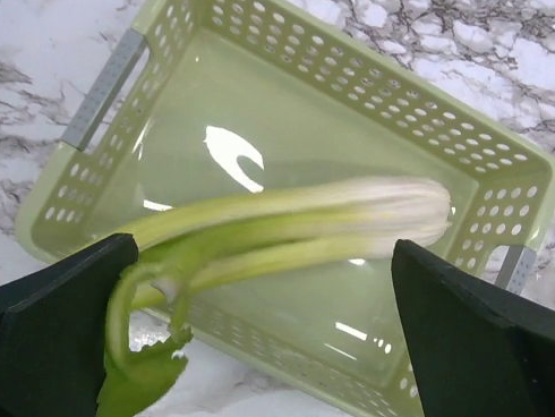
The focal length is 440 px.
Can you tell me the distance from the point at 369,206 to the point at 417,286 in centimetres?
18.5

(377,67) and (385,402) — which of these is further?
(385,402)

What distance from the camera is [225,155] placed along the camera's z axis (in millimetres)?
349

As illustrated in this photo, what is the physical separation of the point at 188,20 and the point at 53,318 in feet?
0.900

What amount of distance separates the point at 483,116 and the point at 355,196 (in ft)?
0.325

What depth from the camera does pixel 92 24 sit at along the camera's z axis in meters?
0.344

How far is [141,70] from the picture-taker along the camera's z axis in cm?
31.2

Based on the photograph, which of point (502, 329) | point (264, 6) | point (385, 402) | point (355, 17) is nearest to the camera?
point (502, 329)

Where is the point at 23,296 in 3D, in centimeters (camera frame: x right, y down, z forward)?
(-5.3, 1.8, 9.2)

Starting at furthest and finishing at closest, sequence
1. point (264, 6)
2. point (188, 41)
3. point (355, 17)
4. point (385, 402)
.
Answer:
point (355, 17) → point (188, 41) → point (385, 402) → point (264, 6)

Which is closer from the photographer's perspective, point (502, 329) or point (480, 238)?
point (502, 329)

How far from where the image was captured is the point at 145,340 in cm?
33.5

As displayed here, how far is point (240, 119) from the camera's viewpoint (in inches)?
13.85

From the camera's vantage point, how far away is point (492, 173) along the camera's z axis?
1.140 feet

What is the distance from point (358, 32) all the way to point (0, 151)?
30.0cm

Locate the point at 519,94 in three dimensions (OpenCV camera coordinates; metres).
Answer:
(0.214, -0.101, 0.387)

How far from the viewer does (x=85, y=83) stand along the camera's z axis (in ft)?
1.118

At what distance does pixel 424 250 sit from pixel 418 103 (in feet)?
0.671

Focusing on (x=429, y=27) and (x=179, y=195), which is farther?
(x=429, y=27)

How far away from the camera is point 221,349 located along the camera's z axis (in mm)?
262

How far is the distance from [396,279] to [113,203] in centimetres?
25.3

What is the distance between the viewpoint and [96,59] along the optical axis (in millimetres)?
343

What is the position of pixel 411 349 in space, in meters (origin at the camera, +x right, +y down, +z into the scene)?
(0.038, 0.040, 0.127)
